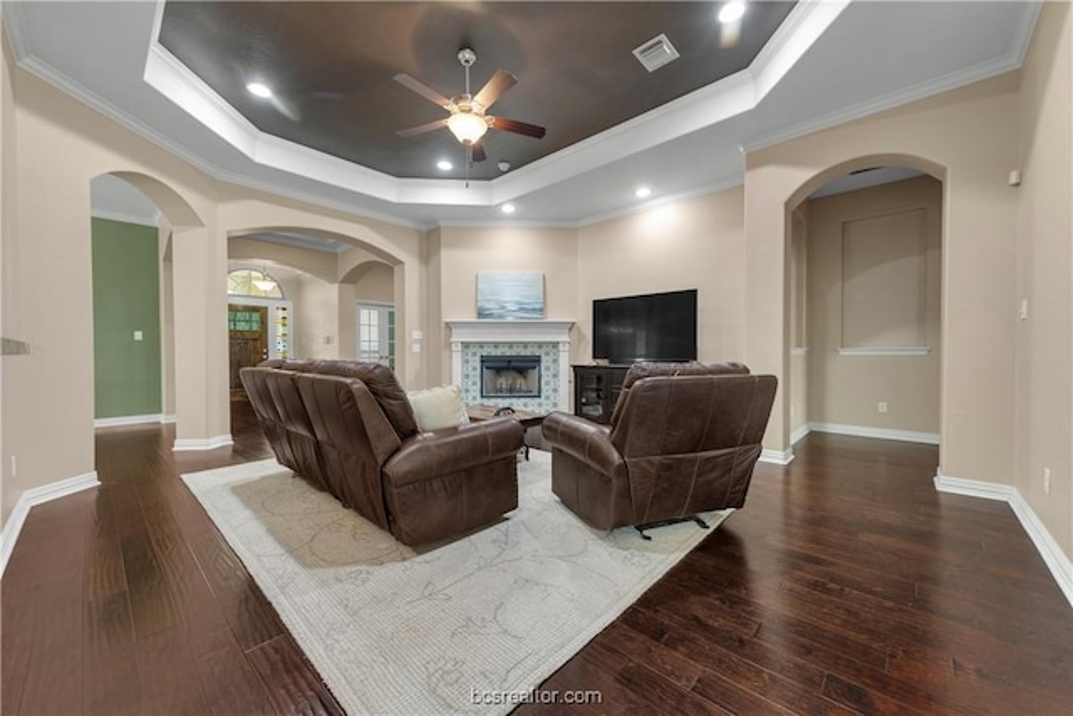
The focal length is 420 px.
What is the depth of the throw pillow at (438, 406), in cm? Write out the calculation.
Endpoints: (413, 414), (464, 403)
Actual size ≈ 30.6 cm
Apparent size = √((464 - 413)² + (414 - 403)²) = 52 px
Depth = focal length · actual size / apparent size = 420 · 30.6 / 52 = 247.2 cm
